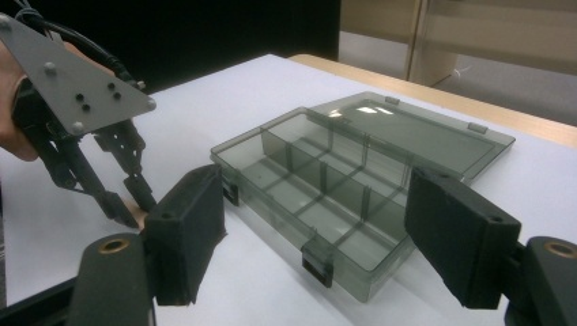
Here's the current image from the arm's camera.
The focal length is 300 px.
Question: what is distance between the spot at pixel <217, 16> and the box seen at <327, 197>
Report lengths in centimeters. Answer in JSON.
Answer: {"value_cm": 88.5}

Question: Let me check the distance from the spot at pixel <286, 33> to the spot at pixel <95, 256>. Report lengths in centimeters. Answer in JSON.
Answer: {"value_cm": 127.9}

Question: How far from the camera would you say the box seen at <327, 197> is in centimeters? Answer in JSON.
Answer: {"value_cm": 28.5}

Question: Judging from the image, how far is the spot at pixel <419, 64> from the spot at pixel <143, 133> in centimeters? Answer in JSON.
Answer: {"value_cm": 167.2}

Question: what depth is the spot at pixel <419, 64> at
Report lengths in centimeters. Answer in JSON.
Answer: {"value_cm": 168.3}

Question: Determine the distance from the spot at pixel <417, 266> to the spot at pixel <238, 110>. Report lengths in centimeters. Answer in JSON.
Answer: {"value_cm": 32.6}

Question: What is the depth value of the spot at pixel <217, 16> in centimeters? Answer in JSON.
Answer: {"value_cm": 95.7}

